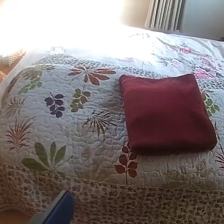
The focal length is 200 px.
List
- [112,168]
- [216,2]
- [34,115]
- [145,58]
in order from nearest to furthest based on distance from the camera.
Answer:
1. [112,168]
2. [34,115]
3. [145,58]
4. [216,2]

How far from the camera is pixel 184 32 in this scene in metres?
2.058

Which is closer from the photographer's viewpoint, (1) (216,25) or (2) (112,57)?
(2) (112,57)

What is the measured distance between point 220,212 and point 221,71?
95.5 cm

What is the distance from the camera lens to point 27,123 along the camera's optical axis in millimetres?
544

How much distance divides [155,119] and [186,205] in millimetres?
254

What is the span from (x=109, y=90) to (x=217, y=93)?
1.296ft

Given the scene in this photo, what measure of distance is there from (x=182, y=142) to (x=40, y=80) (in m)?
0.505

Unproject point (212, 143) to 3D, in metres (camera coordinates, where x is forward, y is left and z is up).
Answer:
(0.470, -0.260, -0.079)

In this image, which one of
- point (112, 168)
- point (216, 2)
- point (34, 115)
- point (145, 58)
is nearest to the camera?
point (112, 168)

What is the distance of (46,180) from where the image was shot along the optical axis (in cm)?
50.2

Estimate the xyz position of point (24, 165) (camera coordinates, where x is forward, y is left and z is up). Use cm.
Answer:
(49.8, 24.5, -13.5)

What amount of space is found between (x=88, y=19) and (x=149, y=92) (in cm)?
195.7

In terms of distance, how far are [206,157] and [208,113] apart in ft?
0.536

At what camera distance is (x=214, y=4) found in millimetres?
1748

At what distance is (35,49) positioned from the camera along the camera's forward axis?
53.33 inches

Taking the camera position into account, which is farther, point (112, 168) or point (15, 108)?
point (15, 108)

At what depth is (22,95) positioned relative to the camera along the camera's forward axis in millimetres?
613

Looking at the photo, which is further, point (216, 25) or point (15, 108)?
point (216, 25)

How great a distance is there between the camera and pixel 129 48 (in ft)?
4.364

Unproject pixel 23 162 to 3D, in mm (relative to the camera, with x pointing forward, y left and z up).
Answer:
(499, 247, -129)

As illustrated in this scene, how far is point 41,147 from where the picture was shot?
518 millimetres

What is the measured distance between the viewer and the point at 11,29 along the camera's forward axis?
2.306m
